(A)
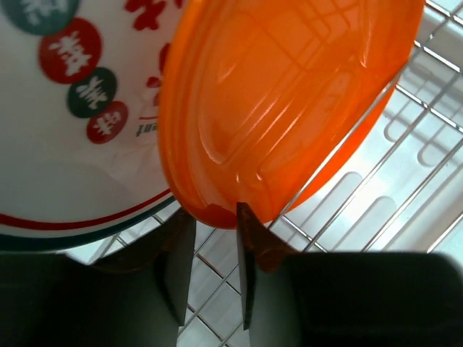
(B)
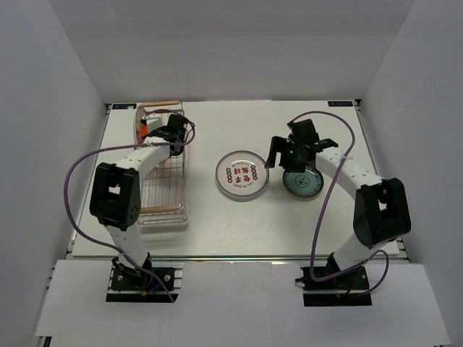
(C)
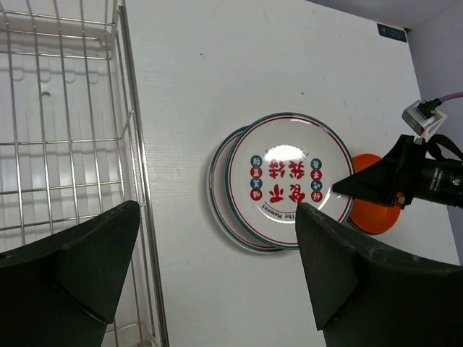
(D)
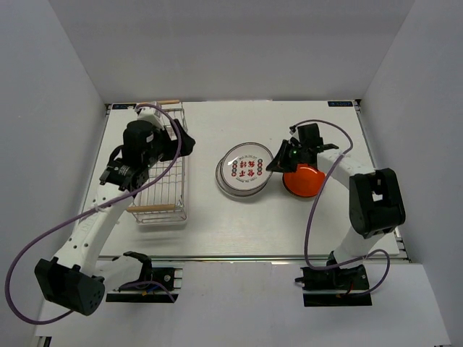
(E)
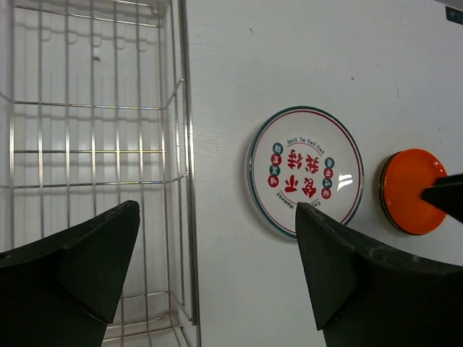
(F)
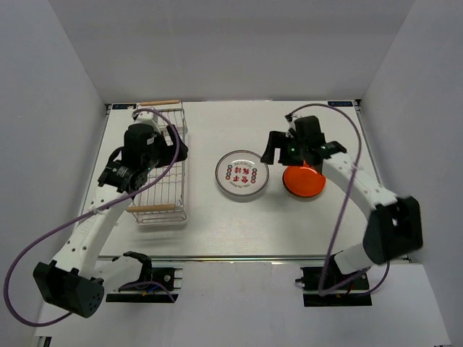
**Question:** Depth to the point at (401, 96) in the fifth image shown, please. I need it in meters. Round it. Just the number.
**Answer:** 0.54

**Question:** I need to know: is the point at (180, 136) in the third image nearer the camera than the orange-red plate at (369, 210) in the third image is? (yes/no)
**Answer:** yes

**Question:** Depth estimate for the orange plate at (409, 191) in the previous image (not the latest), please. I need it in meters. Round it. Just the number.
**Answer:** 0.51

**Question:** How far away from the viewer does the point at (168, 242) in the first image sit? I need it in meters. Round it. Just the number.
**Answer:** 0.09

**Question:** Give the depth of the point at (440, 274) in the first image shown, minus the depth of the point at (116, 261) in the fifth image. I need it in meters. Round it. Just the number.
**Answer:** -0.09

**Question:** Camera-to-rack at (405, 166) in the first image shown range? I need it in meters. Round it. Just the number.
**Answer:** 0.20

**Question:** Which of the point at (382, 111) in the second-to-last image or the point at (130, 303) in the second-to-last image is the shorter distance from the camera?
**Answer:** point at (130, 303) in the second-to-last image

